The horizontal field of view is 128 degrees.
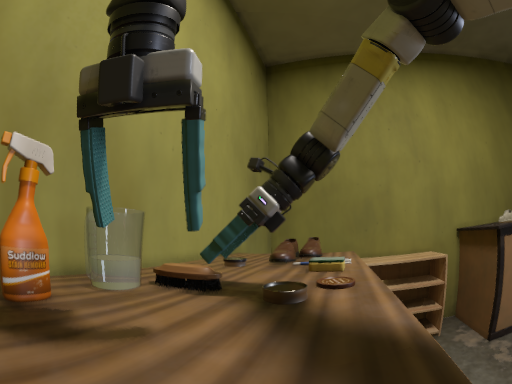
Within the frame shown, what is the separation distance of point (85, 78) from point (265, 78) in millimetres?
2341

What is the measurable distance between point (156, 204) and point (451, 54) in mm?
3056

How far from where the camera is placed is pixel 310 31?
5.579 ft

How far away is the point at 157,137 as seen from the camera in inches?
27.92

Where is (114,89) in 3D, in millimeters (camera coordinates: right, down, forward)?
(-101, -73, 131)

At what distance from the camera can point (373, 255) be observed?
5.308 ft

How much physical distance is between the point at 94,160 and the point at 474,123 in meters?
2.640

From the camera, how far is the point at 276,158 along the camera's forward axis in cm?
202.8

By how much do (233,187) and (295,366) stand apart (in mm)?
1160

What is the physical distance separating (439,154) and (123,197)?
2.218m

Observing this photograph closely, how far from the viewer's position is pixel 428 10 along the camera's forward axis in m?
0.177

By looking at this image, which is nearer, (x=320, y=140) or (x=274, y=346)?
(x=274, y=346)

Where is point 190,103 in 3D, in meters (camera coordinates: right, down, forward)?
(-0.049, -0.067, 0.159)

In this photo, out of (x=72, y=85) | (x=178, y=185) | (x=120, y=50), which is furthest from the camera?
(x=178, y=185)

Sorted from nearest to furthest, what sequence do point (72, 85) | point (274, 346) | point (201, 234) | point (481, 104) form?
point (274, 346) < point (72, 85) < point (201, 234) < point (481, 104)

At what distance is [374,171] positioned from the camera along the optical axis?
172.2 cm

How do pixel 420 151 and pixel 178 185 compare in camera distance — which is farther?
pixel 420 151

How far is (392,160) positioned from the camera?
1680mm

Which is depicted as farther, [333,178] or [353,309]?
[333,178]

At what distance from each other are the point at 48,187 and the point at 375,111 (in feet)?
7.257

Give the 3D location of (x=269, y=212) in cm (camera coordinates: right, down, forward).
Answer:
(2.2, 3.3, 36.5)

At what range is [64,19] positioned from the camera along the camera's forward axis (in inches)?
12.33

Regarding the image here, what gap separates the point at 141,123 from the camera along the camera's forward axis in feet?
2.087
